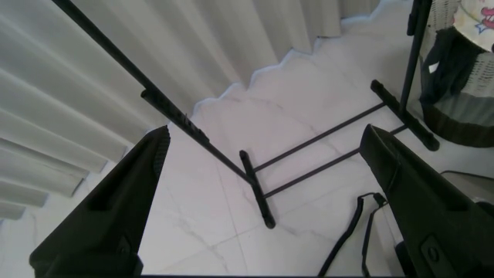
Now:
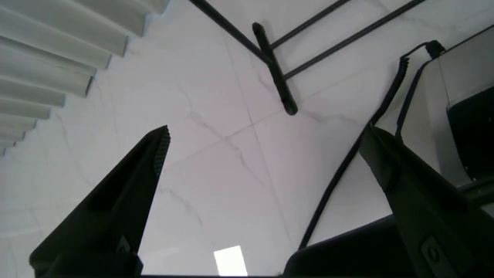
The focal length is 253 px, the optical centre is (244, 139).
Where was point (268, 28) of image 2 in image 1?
[252, 155]
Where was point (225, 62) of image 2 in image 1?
[215, 179]
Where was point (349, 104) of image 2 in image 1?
[318, 222]
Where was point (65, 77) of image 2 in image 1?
[57, 178]
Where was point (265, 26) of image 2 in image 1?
[249, 153]
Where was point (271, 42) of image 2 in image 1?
[254, 166]
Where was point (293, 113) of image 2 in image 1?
[272, 227]
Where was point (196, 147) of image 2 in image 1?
[181, 256]
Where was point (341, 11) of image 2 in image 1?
[307, 149]
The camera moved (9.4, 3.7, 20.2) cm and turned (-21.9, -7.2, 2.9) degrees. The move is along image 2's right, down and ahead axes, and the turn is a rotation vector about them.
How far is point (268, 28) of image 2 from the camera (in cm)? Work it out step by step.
Same point in image 1: (252, 155)
Lens distortion: small
Without the rotation = (252, 155) rotated by (21.9, 7.2, -2.9) degrees = (284, 54)
Parallax in y = 54 - 28 = 26 px
Pixels from centre = 54 - 139 = -85 px
Depth = (focal length * move down - pixels from centre * move ahead) / parallax = (253 * 3.7 - (-85) * 20.2) / 26 = (936.1 - (-1717)) / 26 = 2653.1 / 26 = 102.0 cm
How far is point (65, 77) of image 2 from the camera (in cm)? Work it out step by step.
Same point in image 1: (57, 178)
Lens distortion: small
Without the rotation = (57, 178) rotated by (21.9, 7.2, -2.9) degrees = (101, 89)
Parallax in x = 101 - 65 = 36 px
Pixels from centre = 101 - 244 = -143 px
Depth = (focal length * move right - pixels from centre * move ahead) / parallax = (253 * 9.4 - (-143) * 20.2) / 36 = (2378.2 - (-2888.6)) / 36 = 5266.8 / 36 = 146.3 cm
